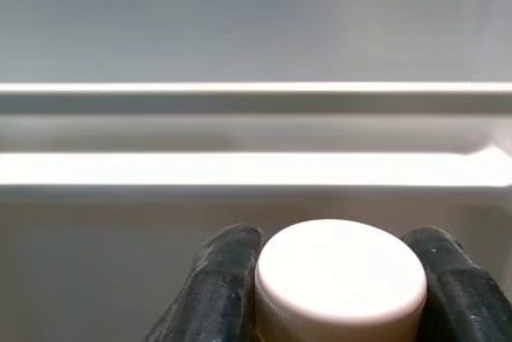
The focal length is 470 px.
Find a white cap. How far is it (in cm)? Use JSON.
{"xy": [339, 286], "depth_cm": 7.3}
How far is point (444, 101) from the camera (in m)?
0.249
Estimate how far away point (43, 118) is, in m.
0.262
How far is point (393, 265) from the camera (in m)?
0.078
